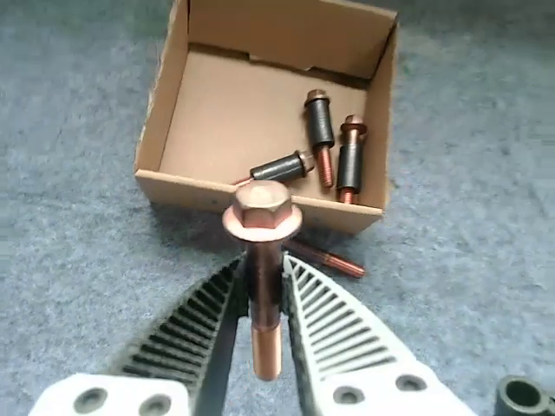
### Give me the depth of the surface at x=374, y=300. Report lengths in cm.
Looks like 27.3 centimetres.

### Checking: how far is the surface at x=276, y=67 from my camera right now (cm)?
The camera is 31.6 centimetres from the surface at x=276, y=67.

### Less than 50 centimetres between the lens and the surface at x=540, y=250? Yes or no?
yes

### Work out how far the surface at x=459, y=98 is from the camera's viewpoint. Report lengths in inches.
I'd say 13.1 inches.

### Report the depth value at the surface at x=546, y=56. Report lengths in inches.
About 14.2 inches from the camera.

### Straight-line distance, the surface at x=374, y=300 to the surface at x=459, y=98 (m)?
Roughly 0.189 metres in a straight line.

